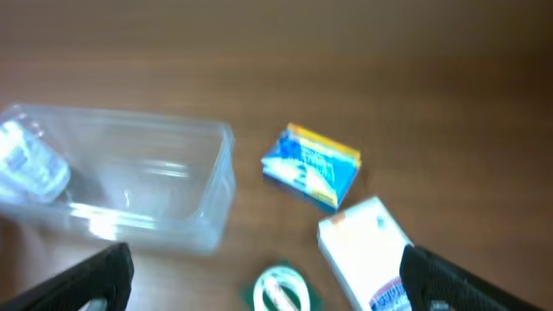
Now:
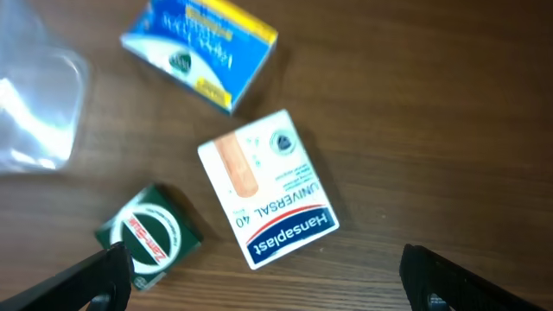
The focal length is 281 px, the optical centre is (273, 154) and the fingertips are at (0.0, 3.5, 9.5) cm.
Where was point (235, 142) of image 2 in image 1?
[345, 218]
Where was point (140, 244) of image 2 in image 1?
[277, 305]
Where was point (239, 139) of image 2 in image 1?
[348, 217]
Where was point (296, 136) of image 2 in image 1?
[388, 213]
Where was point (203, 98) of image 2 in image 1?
[315, 200]
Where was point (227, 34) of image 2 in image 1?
[328, 154]
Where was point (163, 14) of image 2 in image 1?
[286, 144]
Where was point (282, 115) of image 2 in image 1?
[376, 199]
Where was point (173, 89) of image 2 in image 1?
[289, 197]
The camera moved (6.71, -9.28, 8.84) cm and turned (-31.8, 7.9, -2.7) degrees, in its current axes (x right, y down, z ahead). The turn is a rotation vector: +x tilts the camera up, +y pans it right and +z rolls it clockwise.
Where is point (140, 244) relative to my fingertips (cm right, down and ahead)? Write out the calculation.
In image 1: (277, 305)
Lens distortion: small
With the camera's turn undone = (277, 305) rotated by (31.8, -7.9, 2.7) degrees = (236, 136)
Disparity in y = 136 − 244 = -108 px
Pixels from centre = 136 − 154 = -18 px
Depth = (focal length × move down − pixels from centre × move ahead) ÷ disparity = (281 × (-9.28) − (-18) × 8.84) ÷ (-108) = (-2607.68 − (-159.12)) ÷ (-108) = -2448.56 ÷ (-108) = 22.7 cm
Right of the camera ≈ -10.9 cm
Down from the camera ≈ 7.3 cm
From the fingertips = (right, down, depth) − fingertips = (-10.9, 7.3, 22.7) − (0.0, 3.5, 9.5) = (-10.9, 3.8, 13.2) cm
Between the fingers? no
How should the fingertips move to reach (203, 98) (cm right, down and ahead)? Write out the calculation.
In image 1: (315, 200)
Lens distortion: small
With the camera's turn undone = (315, 200) rotated by (31.8, -7.9, 2.7) degrees = (278, 39)
Disparity in x = 278 − 203 = 75 px
Pixels from centre = 278 − 273 = 5 px
Depth = (focal length × move right − pixels from centre × move ahead) ÷ disparity = (281 × 6.71 − 5 × 8.84) ÷ 75 = (1885.51 − 44.2) ÷ 75 = 1841.31 ÷ 75 = 24.6 cm
Right of the camera = (x − centre x) × depth ÷ focal length = (203 − 273) × 24.6 ÷ 281 = -6.1 cm
Down from the camera = (y − centre y) × depth ÷ focal length = (98 − 154) × 24.6 ÷ 281 = -4.9 cm
From the fingertips = (right, down, depth) − fingertips = (-6.1, -4.9, 24.6) − (0.0, 3.5, 9.5) = (-6.1, -8.4, 15.1) cm
Between the fingers? no
